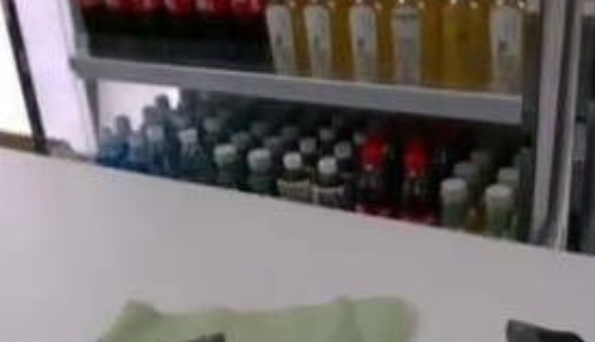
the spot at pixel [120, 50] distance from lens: 52.9 inches
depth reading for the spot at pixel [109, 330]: 16.0 inches
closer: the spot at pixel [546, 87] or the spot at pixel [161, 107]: The spot at pixel [546, 87]
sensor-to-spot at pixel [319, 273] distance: 17.9 inches
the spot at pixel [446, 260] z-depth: 17.7 inches
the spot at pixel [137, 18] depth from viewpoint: 50.6 inches
